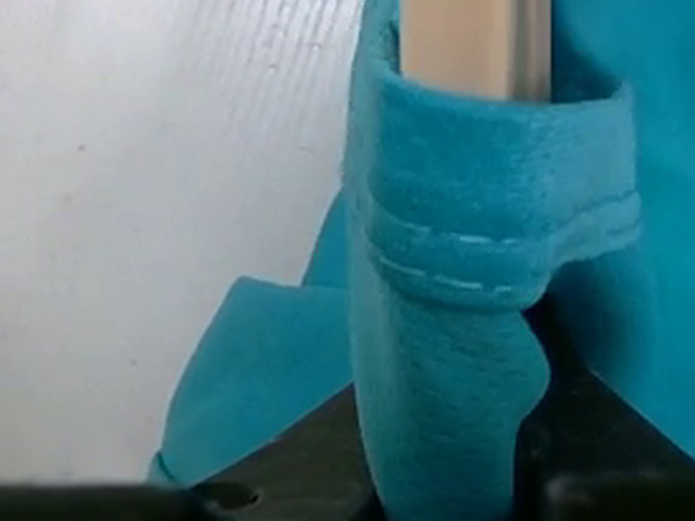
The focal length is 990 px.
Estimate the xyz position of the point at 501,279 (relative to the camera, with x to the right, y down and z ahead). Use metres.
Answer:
(0.011, 0.001, 0.070)

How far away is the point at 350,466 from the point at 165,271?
0.22 m

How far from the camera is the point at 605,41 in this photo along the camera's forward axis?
25.0cm

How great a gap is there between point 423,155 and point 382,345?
17 millimetres

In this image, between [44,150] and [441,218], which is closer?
[441,218]

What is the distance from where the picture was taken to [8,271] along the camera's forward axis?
30.7 cm

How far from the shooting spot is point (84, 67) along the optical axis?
295mm

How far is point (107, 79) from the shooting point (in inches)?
11.60

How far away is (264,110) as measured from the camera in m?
0.29

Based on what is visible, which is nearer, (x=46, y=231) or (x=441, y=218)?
(x=441, y=218)

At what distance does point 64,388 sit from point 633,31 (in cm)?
19.3

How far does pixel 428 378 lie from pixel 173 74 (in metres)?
0.23

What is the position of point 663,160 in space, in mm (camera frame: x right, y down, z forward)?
(83, -26, 252)

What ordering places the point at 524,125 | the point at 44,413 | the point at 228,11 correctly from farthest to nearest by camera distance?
the point at 44,413 → the point at 228,11 → the point at 524,125

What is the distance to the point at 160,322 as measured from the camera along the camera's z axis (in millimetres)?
303

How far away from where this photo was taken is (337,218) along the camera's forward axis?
0.29 meters

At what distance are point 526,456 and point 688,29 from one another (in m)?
0.20

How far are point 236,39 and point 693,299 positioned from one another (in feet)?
0.48

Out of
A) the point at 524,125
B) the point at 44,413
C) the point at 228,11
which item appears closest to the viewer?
the point at 524,125

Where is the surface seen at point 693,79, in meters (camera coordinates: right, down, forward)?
(0.093, -0.049, 0.253)

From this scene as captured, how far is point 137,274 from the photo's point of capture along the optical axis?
30.2cm

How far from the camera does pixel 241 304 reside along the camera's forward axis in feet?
0.96
